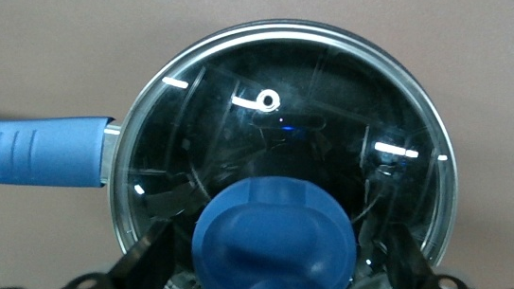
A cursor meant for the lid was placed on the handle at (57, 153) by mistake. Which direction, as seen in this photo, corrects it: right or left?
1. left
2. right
2. right

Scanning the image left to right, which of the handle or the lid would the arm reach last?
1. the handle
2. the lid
2. the lid

